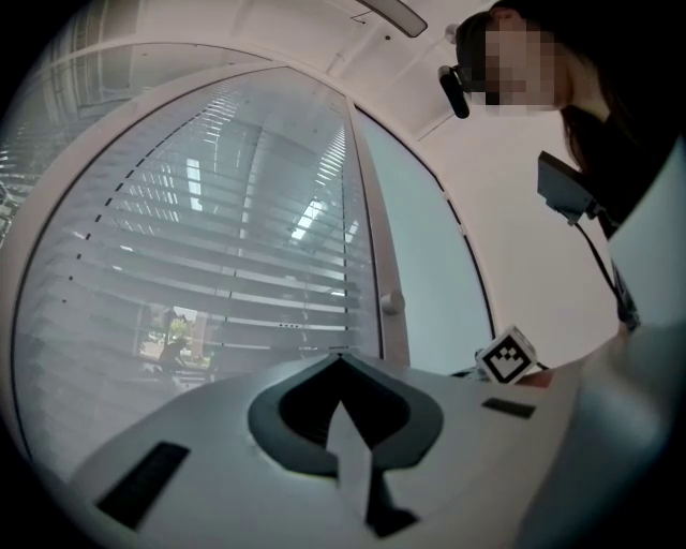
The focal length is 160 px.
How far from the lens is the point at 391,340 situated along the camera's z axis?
178mm

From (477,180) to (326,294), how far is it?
66.54 inches

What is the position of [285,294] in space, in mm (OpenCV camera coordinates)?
(-56, 19, 152)

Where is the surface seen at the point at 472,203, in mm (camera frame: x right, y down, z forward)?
(1074, -599, 1070)

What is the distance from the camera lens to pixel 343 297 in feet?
0.614

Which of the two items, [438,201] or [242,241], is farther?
[438,201]

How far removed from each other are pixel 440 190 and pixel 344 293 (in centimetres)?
125.7

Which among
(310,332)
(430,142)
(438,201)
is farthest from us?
(430,142)

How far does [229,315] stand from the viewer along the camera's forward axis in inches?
4.99

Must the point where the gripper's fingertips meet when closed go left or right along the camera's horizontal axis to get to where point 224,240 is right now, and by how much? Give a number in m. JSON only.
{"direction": "left", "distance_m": 0.123}

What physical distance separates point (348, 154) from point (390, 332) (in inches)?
14.22

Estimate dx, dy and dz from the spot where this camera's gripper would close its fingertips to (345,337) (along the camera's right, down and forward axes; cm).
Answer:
(-0.5, 1.5, 6.0)

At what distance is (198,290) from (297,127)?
1.192 feet

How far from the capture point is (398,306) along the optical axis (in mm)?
189

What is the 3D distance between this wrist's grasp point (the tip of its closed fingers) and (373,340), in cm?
7.3

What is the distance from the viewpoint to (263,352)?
126 millimetres

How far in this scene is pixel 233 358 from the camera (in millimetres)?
117

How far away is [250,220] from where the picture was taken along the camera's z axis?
0.157 metres

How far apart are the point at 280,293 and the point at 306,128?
1.207ft

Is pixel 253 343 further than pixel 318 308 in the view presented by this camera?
No

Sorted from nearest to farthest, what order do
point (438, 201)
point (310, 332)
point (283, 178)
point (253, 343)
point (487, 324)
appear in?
point (253, 343) < point (310, 332) < point (283, 178) < point (487, 324) < point (438, 201)

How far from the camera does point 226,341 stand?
4.70 inches

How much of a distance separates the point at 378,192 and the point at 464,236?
3.057 ft

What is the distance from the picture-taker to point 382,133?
32.21 inches

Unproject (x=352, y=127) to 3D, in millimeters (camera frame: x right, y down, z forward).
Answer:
(27, -450, 389)

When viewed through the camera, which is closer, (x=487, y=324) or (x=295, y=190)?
(x=295, y=190)

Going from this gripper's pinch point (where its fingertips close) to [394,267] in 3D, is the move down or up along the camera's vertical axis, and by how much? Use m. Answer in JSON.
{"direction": "up", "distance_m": 0.064}
